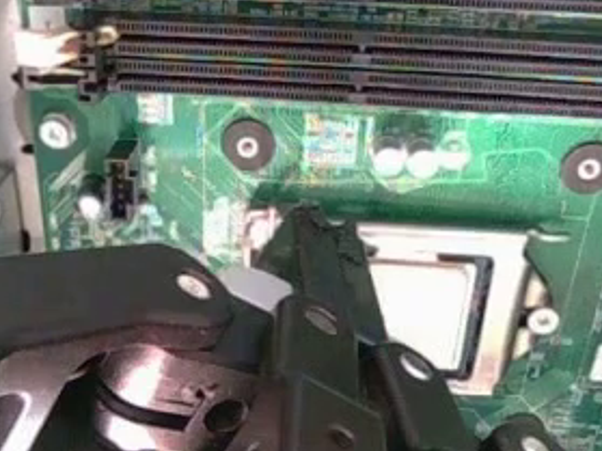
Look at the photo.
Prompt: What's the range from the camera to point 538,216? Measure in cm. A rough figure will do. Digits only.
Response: 20

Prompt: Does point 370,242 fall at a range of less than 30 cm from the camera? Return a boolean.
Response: True

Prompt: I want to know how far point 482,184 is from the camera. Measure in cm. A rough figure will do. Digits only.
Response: 20

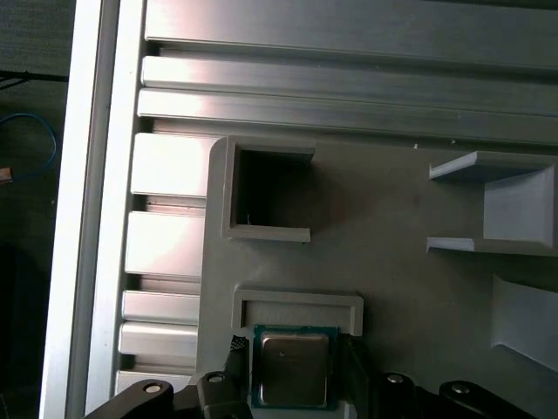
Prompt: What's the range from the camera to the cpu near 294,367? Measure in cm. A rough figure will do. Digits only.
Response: 15

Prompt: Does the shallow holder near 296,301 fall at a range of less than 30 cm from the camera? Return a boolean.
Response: True

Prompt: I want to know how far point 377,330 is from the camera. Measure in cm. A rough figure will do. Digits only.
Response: 16

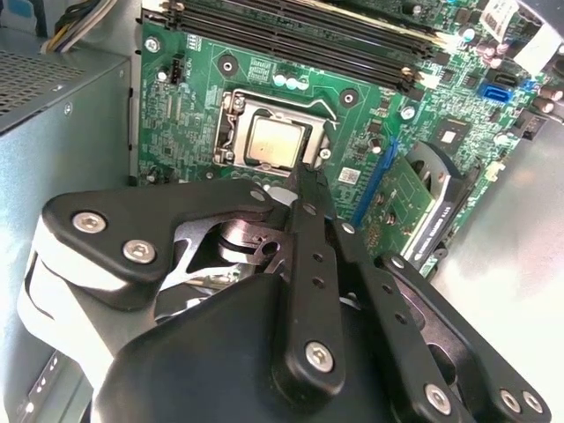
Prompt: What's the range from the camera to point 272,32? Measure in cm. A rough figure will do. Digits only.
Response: 19

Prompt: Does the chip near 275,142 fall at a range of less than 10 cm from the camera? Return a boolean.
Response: False

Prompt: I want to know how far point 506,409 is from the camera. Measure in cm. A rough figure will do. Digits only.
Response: 8

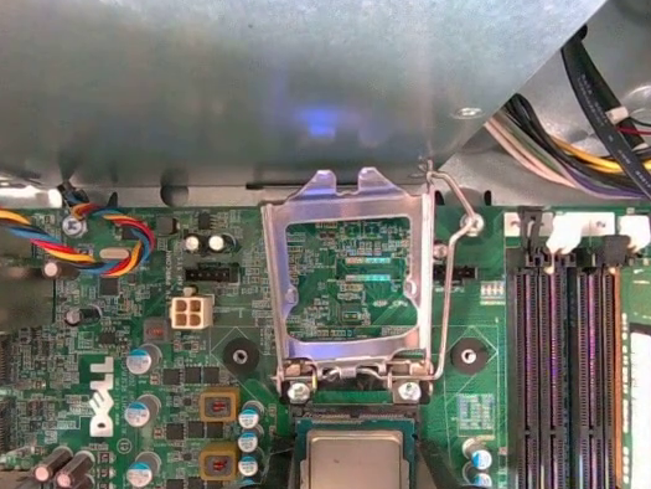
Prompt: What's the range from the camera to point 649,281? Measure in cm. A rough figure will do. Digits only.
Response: 14

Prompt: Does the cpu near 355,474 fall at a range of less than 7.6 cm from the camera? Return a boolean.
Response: False

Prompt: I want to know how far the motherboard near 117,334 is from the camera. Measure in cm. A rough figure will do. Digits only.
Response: 16

